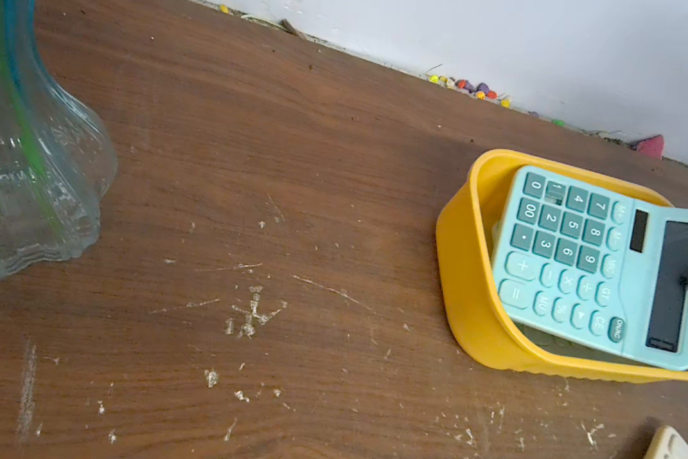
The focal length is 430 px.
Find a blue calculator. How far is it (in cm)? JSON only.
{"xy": [591, 254], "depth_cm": 32.2}
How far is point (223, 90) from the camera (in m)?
0.365
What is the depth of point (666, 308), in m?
0.311
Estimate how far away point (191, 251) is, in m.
0.305
